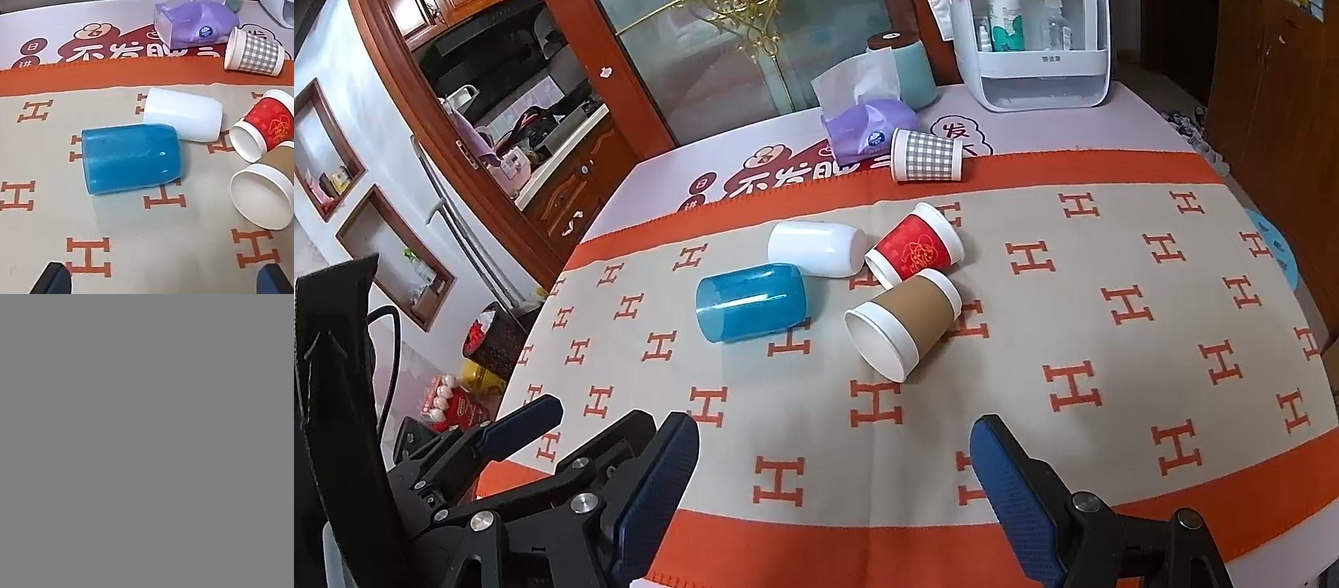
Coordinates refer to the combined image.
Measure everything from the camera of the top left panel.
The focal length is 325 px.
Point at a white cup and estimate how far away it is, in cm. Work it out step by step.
Position in the image: (187, 114)
Opposite edges: (144, 108), (222, 123)
Span in pixels = √((222 - 144)² + (123 - 108)²) = 79 px
True span ≈ 9.6 cm
Depth = focal length · true span / span in pixels = 325 · 9.6 / 79 = 39.5 cm
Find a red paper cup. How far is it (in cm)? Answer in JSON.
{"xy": [269, 127], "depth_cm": 37.1}
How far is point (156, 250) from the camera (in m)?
0.34
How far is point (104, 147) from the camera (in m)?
0.34
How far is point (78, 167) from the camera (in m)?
0.40
